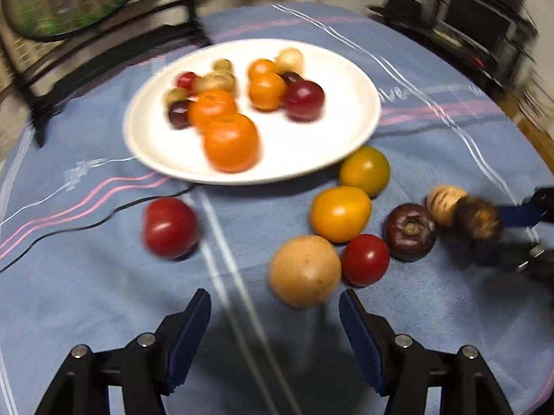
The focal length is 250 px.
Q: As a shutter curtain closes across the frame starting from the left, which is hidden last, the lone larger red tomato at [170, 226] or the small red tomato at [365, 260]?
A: the small red tomato
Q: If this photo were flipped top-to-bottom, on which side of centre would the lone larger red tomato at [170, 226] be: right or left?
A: left
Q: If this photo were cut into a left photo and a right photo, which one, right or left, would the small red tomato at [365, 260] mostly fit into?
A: right
